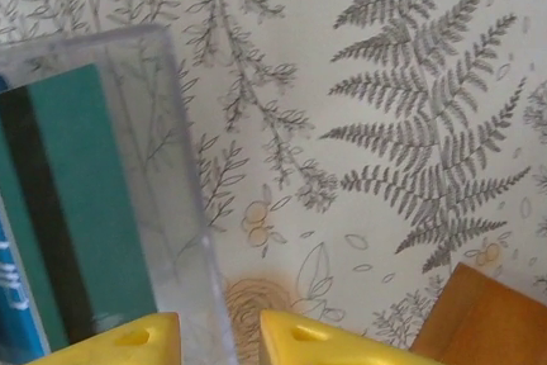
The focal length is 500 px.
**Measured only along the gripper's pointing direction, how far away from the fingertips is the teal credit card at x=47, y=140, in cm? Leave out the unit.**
4.1

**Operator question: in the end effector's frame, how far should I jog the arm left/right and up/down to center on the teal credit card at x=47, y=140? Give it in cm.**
4.2 left; 2.2 up

